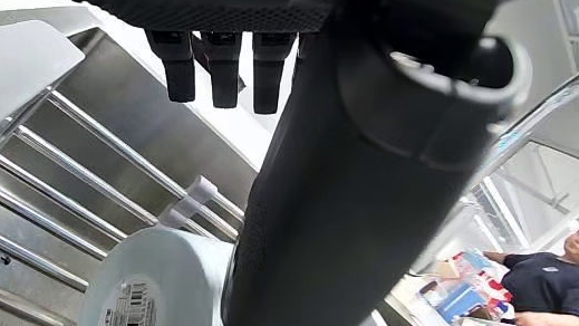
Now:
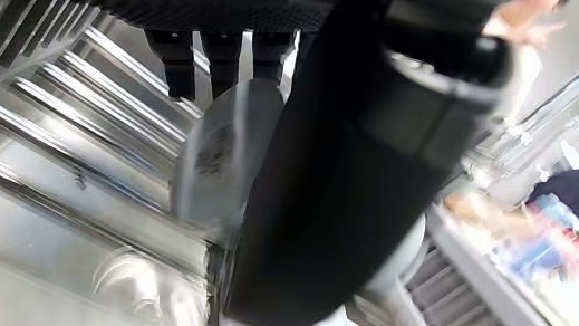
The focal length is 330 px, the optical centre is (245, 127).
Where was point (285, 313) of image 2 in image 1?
on the gripper
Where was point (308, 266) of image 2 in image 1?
on the gripper
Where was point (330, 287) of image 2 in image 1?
on the gripper
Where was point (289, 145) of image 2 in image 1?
on the gripper
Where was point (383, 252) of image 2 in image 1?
on the gripper
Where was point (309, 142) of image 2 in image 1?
on the gripper
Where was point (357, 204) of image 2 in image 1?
on the gripper
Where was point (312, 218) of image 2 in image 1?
on the gripper
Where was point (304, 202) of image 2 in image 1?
on the gripper
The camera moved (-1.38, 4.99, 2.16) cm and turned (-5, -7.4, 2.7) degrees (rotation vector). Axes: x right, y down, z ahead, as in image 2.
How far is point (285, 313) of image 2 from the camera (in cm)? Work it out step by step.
Match in image 1: it moves with the camera, so can't triangulate
Estimated depth ~ 7.7 cm
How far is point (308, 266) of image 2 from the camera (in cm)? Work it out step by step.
Match in image 1: it moves with the camera, so can't triangulate
Estimated depth ~ 6.7 cm
